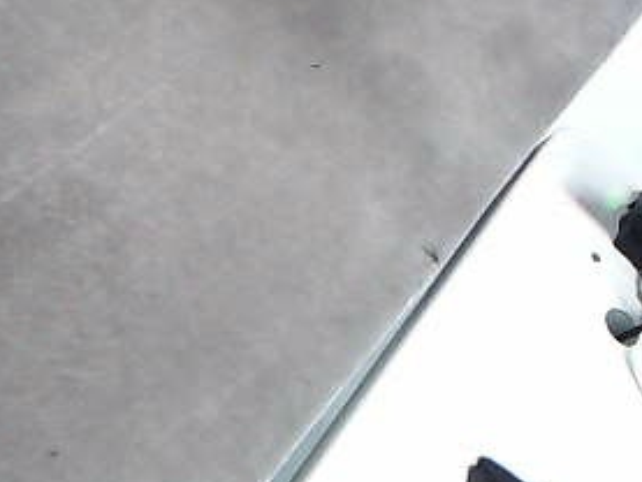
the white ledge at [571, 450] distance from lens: 0.475 meters
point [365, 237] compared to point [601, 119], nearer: point [365, 237]
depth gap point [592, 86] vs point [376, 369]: 0.172 meters
